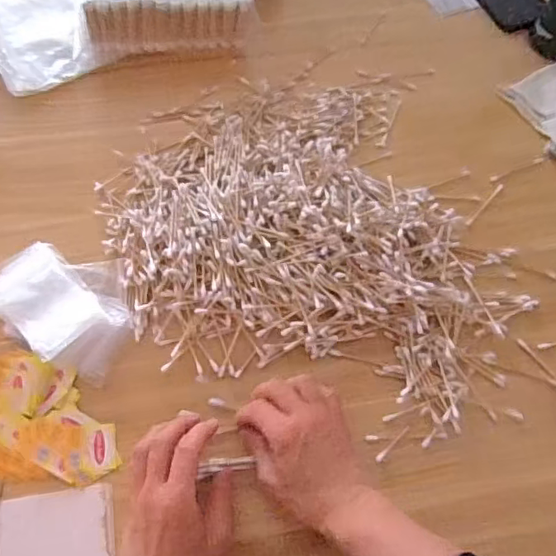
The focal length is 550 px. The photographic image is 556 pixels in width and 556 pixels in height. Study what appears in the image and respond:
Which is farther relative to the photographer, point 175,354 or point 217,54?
point 217,54

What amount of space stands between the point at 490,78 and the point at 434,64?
0.063 m

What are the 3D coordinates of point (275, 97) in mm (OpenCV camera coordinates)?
(-4, -204, 614)

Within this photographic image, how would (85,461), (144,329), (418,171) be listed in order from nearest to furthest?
(85,461) → (144,329) → (418,171)

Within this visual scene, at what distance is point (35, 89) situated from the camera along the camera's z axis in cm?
58.4

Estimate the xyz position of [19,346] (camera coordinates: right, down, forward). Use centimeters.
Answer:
(-23.4, 6.2, 47.4)

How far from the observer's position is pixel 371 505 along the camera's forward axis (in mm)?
404

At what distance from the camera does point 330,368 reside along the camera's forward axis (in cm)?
50.3

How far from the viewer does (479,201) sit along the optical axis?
1.893 feet

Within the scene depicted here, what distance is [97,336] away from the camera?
48.4 cm

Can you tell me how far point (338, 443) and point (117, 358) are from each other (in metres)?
0.205

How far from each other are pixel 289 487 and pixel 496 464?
0.617 ft

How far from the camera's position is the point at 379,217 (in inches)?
21.32

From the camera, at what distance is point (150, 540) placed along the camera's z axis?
395 mm

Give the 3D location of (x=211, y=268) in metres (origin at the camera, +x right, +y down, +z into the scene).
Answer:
(-0.063, -0.008, 0.507)

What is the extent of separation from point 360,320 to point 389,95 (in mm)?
281

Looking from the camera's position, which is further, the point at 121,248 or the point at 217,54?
the point at 217,54

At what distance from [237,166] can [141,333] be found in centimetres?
19.8

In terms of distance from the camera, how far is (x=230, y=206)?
530 millimetres

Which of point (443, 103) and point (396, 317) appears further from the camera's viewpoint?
point (443, 103)

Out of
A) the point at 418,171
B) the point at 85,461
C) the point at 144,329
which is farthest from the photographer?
the point at 418,171

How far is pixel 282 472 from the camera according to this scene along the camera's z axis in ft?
1.340

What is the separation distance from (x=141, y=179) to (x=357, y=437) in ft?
1.063
